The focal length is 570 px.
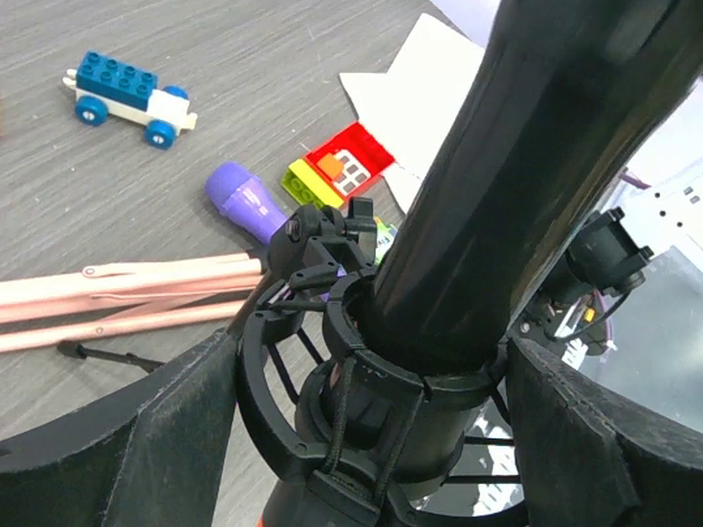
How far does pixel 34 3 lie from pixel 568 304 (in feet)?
2.166

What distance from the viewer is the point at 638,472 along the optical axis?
0.227 ft

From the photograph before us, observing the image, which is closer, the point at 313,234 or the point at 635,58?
the point at 635,58

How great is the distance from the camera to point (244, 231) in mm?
559

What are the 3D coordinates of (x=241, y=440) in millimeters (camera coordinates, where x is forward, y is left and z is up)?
(472, 91, -148)

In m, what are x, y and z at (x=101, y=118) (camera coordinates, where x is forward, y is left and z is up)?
(0.542, 0.235, 0.137)

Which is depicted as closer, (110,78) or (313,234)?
(313,234)

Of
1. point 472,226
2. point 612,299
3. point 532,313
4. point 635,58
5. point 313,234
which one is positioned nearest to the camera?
point 635,58

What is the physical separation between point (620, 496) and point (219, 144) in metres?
0.569

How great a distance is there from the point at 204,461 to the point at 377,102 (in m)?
0.640

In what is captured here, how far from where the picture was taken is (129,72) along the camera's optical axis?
1.742 ft

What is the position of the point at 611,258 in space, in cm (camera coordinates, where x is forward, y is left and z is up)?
(55.8, -26.3, 0.5)

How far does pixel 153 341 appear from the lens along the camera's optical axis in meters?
0.481

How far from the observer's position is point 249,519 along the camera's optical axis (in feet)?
1.467

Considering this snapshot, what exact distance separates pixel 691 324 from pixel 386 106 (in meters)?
0.514

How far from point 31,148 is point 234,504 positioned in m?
0.358

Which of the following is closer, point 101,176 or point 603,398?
point 603,398

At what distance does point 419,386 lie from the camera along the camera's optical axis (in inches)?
4.81

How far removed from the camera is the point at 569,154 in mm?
104

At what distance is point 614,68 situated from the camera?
0.303 feet

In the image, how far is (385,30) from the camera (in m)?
0.779

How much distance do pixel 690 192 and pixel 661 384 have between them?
291mm

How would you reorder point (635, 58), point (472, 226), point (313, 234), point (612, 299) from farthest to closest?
1. point (612, 299)
2. point (313, 234)
3. point (472, 226)
4. point (635, 58)
